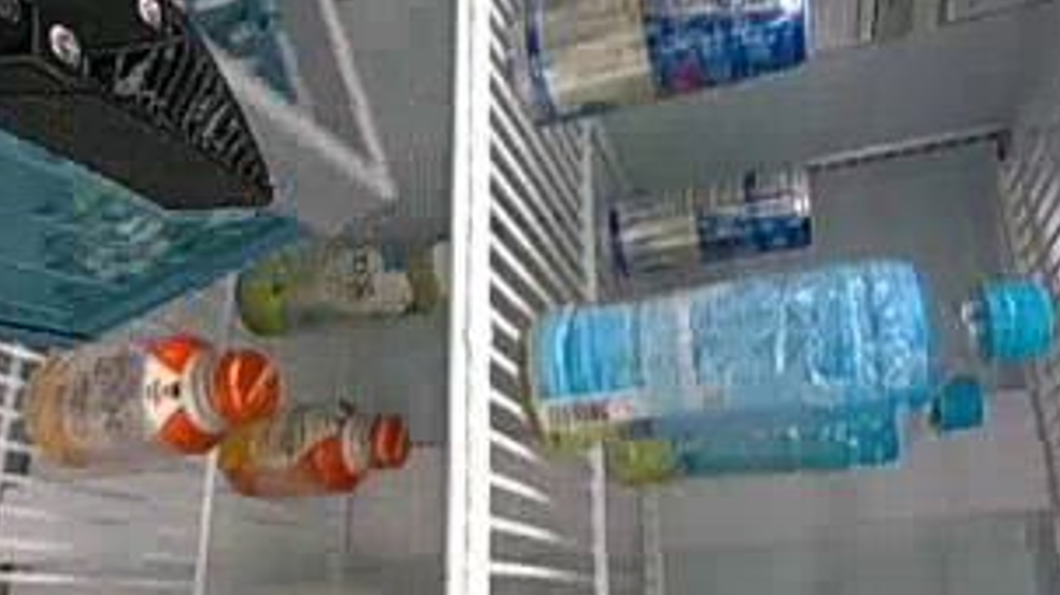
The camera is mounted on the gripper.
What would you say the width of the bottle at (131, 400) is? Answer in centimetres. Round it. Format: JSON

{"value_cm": 6}

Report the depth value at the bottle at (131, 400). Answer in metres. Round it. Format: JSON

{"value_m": 0.38}

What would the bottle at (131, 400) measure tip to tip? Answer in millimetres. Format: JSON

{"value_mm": 138}

